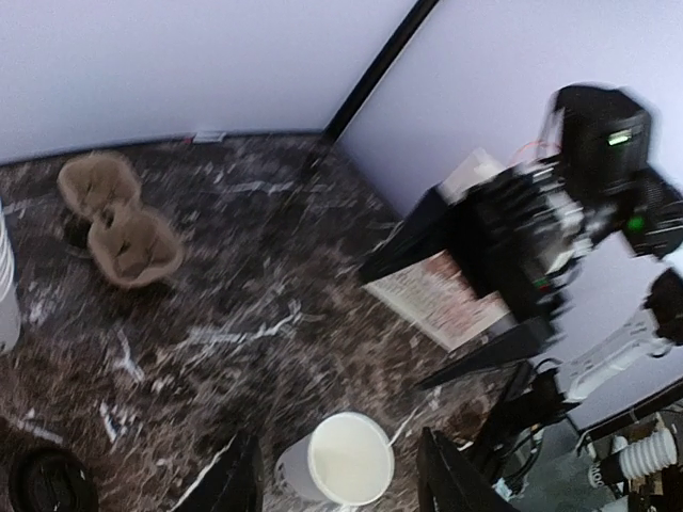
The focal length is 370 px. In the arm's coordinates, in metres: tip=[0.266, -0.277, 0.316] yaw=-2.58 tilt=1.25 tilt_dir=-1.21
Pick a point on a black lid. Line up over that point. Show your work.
Black lid: pixel (50, 480)
Spot straight below the gripper: (177, 502)
Gap right in the picture ≈ -0.125 m
Gap up in the picture ≈ -0.016 m (measured parallel to the ground, though from here the point appears above the landing spot)
Picture right, in the arm's axes = (cos(yaw), sin(yaw)) = (cos(-2.58), sin(-2.58)) = (-0.846, -0.533)
Picture up, in the arm's axes = (-sin(yaw), cos(yaw)) = (0.533, -0.846)
Move = gap right × picture right + gap up × picture up = -0.125 × (-0.846, -0.533) + (-0.016) × (0.533, -0.846) = (0.097, 0.080) m
Goal = tip + move = (0.266, -0.277) + (0.097, 0.080) = (0.363, -0.197) m
Length of the move = √(0.097² + 0.080²) = 0.126 m
Lined up before the move (within 0.02 m)? 0.126 ≥ 0.02, so no
